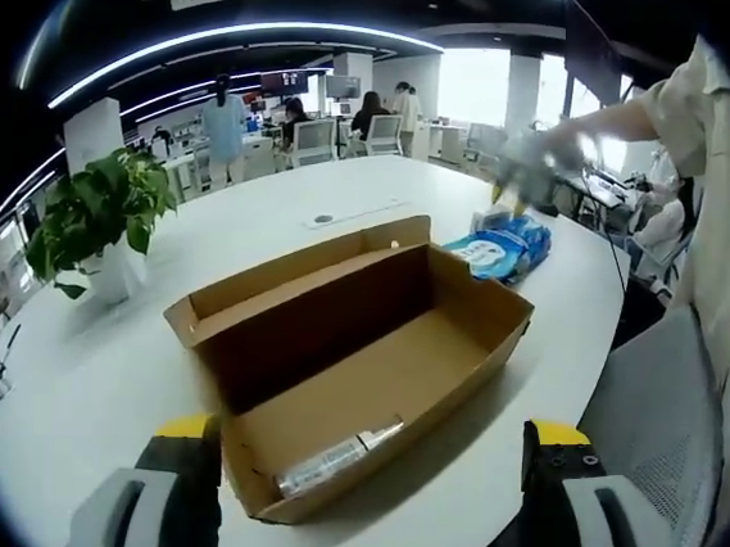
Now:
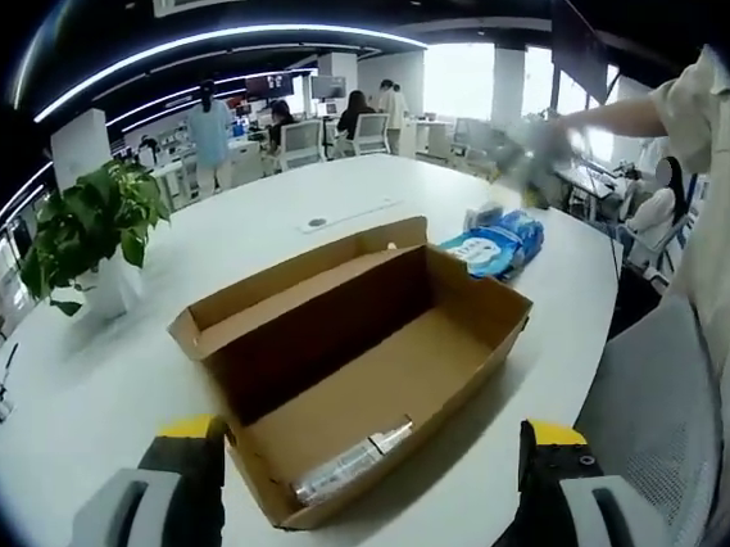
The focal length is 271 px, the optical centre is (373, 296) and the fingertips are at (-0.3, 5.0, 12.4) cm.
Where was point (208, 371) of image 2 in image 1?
[199, 358]
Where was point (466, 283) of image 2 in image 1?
[468, 284]
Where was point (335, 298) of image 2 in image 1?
[334, 291]
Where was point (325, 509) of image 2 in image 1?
[305, 504]
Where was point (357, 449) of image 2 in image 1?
[344, 446]
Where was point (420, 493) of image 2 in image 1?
[409, 493]
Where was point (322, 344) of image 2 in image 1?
[319, 338]
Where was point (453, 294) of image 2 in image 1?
[455, 295]
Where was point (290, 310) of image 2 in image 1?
[286, 301]
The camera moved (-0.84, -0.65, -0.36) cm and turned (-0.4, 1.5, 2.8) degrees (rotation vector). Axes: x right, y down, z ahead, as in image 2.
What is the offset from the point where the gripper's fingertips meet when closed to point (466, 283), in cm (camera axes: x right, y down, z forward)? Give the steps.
In image 1: (468, 284)
Lens distortion: small
Corrected for the turn = (468, 284) rotated by (0.4, -1.5, -2.8) degrees = (459, 278)
Disparity in x = 459 − 466 = -7 px, too small to triangulate
Depth by eye ≈ 30.3 cm
Right of the camera ≈ 10.8 cm
Down from the camera ≈ -1.6 cm
From the fingertips = (right, down, depth) − fingertips = (10.8, -1.6, 30.3) − (-0.3, 5.0, 12.4) = (11.1, -6.6, 17.9) cm
Between the fingers? no
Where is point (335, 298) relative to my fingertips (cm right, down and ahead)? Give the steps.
In image 1: (334, 291)
Lens distortion: too large to triangulate
Depth by eye ≈ 27.3 cm
Right of the camera = (x − centre x) × depth / focal length = (335 − 373) × 27.3 / 271 = -3.8 cm
Down from the camera = (y − centre y) × depth / focal length = (298 − 296) × 27.3 / 271 = 0.2 cm
From the fingertips = (right, down, depth) − fingertips = (-3.8, 0.2, 27.3) − (-0.3, 5.0, 12.4) = (-3.5, -4.8, 14.9) cm
Between the fingers? no
